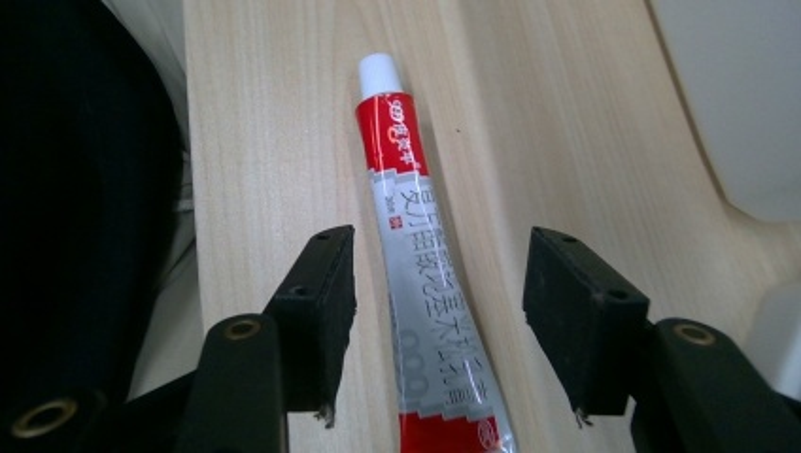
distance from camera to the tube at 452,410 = 12.0 centimetres
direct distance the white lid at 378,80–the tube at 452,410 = 10.7 centimetres
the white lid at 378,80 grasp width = 1.3 centimetres
